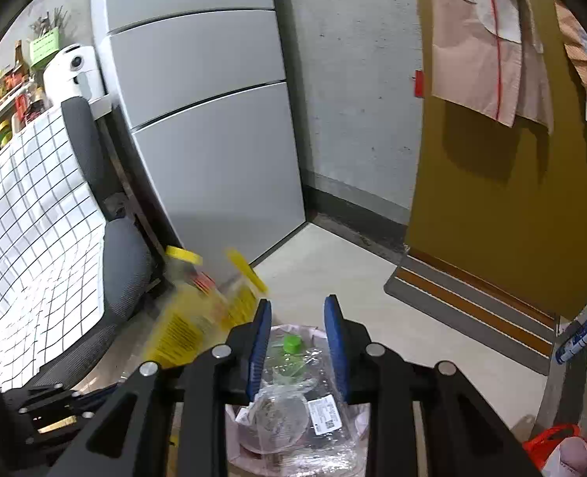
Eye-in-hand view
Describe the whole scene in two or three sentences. Dark gripper fingers reach over a pale pink container holding clear plastic items, with a blurry yellow object beside them. Behind are tall grey panelled doors and a white tiled counter on the left. On the right, pinkish cloth hangs over a mustard-brown panel above a pale tiled floor.
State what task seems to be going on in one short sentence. The gripper seems to be handling plastic waste at a bin.
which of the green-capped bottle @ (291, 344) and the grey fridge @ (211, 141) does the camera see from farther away The grey fridge.
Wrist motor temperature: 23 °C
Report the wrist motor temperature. 23 °C
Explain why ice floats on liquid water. Ice is less dense than liquid water.
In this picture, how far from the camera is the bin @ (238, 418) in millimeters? Approximately 285 mm.
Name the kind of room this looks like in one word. Kitchen
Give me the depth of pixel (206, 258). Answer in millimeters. Approximately 732 mm.
